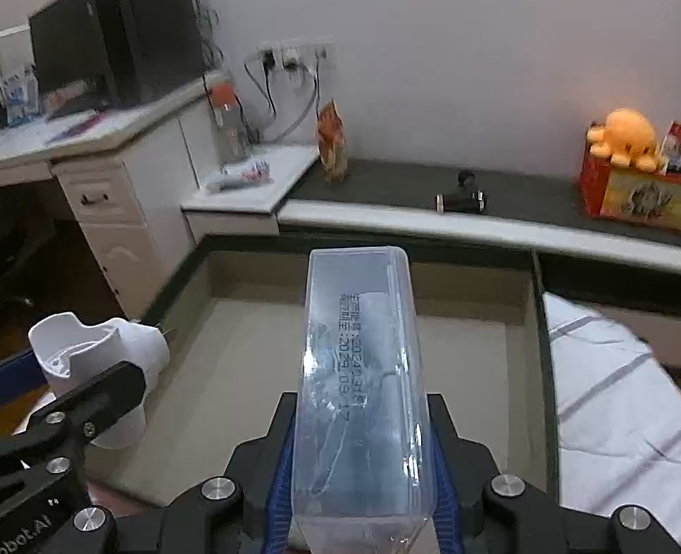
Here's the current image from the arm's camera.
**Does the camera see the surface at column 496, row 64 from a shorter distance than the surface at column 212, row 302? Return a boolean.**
False

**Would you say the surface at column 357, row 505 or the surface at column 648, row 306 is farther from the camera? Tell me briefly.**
The farther one is the surface at column 648, row 306.

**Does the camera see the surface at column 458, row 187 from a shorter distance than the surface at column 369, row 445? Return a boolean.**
False

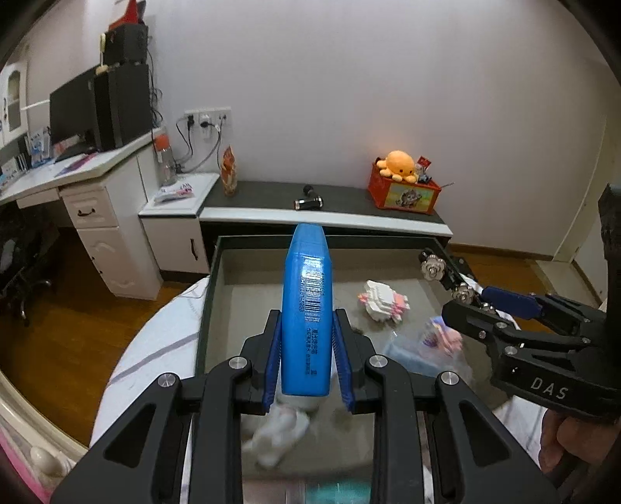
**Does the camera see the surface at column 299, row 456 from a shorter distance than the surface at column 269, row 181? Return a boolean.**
True

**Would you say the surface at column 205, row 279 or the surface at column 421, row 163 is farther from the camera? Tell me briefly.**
The farther one is the surface at column 421, row 163.

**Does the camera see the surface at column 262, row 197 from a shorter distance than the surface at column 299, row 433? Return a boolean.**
False

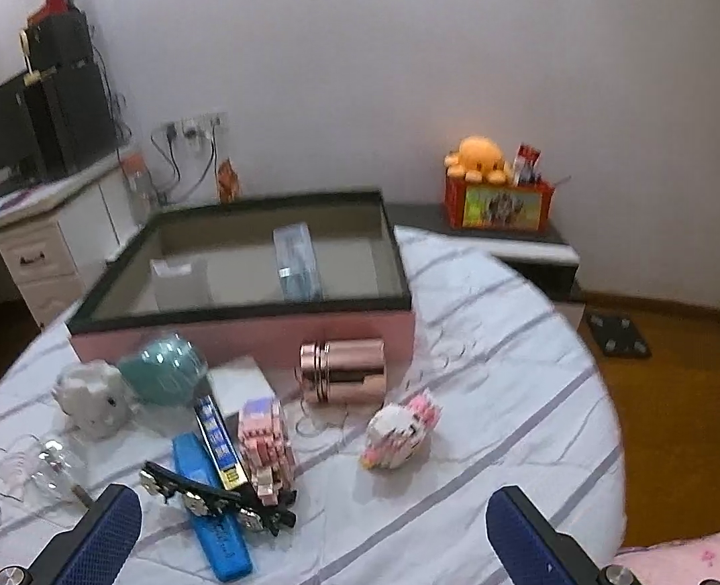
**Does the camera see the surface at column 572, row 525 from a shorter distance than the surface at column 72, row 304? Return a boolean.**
True

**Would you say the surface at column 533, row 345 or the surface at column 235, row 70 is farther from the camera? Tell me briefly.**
The farther one is the surface at column 235, row 70.

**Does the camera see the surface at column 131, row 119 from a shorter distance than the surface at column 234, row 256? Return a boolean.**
False

